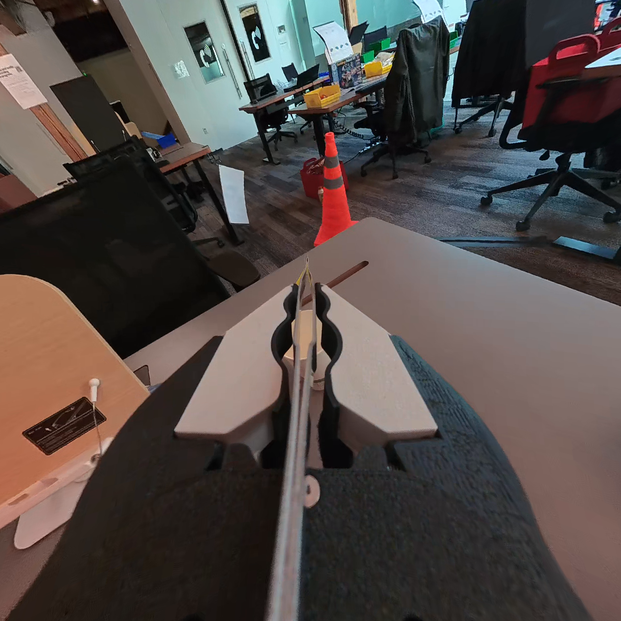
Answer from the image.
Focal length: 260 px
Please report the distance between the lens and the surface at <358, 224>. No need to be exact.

It's 75 cm away.

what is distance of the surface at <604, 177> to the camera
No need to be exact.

It's 158 cm away.

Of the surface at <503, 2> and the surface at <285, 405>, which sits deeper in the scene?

Probably the surface at <503, 2>.

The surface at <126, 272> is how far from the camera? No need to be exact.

The depth is 81 cm.

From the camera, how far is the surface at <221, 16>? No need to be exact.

About 493 cm from the camera.

